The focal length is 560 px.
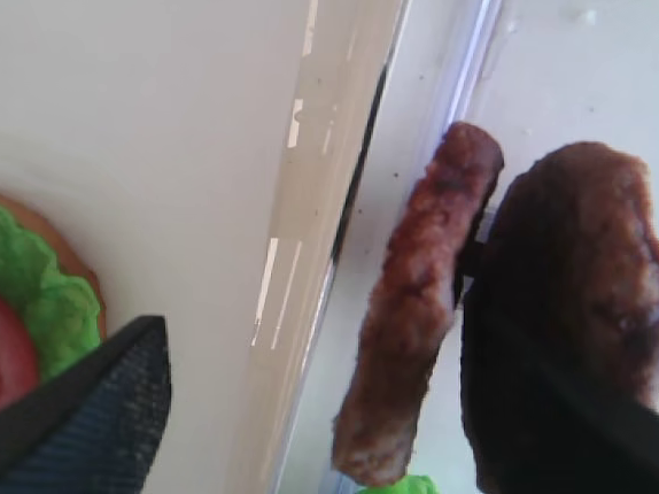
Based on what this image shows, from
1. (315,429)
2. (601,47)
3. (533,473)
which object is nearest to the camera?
(533,473)

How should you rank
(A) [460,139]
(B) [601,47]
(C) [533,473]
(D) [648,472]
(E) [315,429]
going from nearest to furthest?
(D) [648,472], (C) [533,473], (A) [460,139], (B) [601,47], (E) [315,429]

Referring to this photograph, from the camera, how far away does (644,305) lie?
3.91 inches

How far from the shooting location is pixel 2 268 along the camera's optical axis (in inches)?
7.16

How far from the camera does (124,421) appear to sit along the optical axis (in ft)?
0.321

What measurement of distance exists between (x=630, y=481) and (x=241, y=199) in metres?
0.148

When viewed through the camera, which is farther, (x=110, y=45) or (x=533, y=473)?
(x=110, y=45)

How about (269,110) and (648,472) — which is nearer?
(648,472)

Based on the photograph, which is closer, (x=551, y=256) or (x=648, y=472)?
(x=648, y=472)

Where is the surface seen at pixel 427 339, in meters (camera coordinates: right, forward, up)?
(0.018, 0.102, -0.017)

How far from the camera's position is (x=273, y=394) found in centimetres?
21.1

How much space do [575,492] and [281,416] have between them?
0.148 meters

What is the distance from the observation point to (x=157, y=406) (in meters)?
0.114

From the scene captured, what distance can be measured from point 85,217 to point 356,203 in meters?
0.095

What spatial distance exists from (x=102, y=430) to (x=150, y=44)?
0.432 ft

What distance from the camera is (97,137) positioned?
0.617 feet

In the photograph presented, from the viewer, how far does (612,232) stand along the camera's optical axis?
4.25 inches

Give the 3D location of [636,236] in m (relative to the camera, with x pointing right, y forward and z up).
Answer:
(0.057, 0.106, 0.002)

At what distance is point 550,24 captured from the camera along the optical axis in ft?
0.568

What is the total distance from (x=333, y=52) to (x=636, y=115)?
0.320 feet

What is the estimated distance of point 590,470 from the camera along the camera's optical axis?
0.075 metres

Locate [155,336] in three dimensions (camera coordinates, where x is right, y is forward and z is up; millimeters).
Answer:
(-34, 111, -18)

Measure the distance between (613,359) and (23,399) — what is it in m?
0.097
